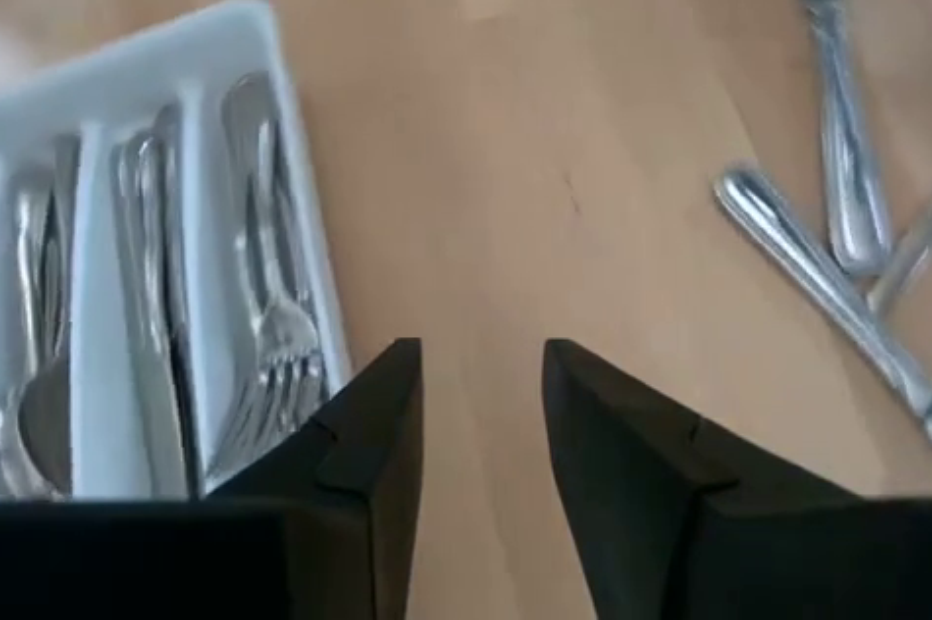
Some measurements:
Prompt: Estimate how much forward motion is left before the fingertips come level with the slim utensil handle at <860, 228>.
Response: 5.4 in

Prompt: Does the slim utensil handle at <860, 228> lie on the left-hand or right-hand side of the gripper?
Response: Right

